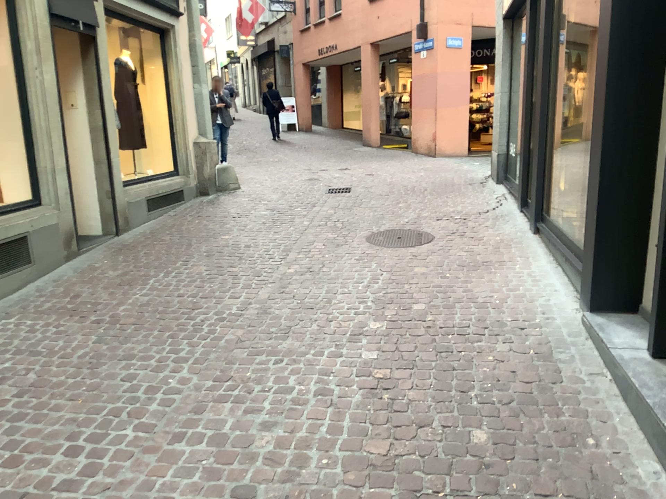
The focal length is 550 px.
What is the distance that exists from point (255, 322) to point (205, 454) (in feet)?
4.74

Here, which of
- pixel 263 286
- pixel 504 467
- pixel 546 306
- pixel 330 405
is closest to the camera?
pixel 504 467

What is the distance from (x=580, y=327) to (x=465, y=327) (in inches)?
26.9

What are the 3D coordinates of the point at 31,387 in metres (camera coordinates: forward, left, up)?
(3.05, 1.64, -0.76)

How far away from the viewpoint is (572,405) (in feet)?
8.60

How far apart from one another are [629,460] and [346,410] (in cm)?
123

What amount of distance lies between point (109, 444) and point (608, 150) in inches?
122

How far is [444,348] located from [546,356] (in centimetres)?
56

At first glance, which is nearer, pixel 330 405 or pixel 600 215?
pixel 330 405

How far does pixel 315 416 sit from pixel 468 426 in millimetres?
726

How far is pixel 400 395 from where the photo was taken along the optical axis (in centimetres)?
281

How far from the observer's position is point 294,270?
4875mm

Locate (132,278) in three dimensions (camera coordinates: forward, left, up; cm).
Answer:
(487, 172, -25)

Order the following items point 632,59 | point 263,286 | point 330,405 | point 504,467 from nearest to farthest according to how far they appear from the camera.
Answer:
point 504,467, point 330,405, point 632,59, point 263,286

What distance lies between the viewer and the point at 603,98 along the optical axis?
10.3 ft

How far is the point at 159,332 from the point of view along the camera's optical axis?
3723 millimetres

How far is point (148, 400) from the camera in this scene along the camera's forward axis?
114 inches

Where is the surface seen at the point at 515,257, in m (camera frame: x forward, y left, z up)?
(4.74, -1.61, -0.06)

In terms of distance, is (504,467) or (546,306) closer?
(504,467)

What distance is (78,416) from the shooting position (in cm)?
277

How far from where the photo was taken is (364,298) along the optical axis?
4.12 m

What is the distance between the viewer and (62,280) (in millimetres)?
4941

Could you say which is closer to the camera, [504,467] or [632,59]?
[504,467]
